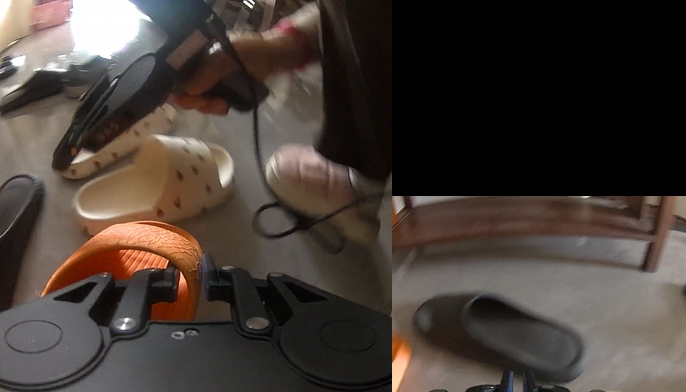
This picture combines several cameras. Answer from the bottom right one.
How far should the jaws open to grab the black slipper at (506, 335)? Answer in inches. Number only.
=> 3.8
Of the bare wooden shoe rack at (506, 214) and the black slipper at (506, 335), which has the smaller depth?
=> black slipper
